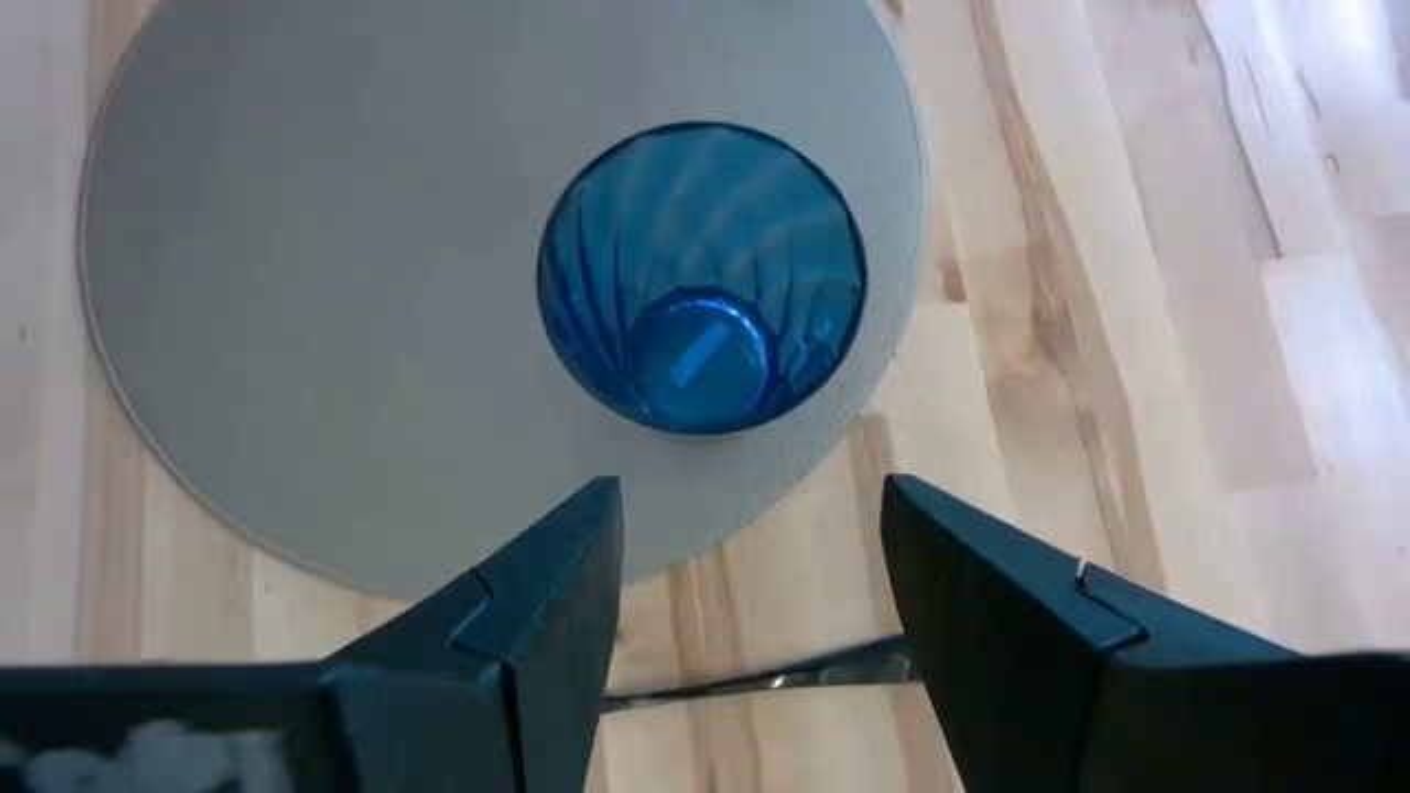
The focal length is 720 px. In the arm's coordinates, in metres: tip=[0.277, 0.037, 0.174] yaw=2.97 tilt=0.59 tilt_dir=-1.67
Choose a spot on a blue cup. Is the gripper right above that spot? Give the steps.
Blue cup: at (701, 274)
Spot straight below the gripper: (751, 542)
Offset right in the picture ≈ -0.019 m
Offset up in the picture ≈ 0.106 m
Picture right, in the arm's axes = (cos(yaw), sin(yaw)) = (cos(2.97), sin(2.97)) = (-0.985, 0.171)
Picture up, in the arm's axes = (-sin(yaw), cos(yaw)) = (-0.171, -0.985)
Move = offset right × picture right + offset up × picture up = -0.019 × (-0.985, 0.171) + 0.106 × (-0.171, -0.985) = (0.001, -0.108) m
Target = tip + move = (0.277, 0.037) + (0.001, -0.108) = (0.278, -0.071) m
Length of the move = √(0.001² + (-0.108)²) = 0.108 m
Lined up (within 0.02 m)? 0.108 ≥ 0.02, so no
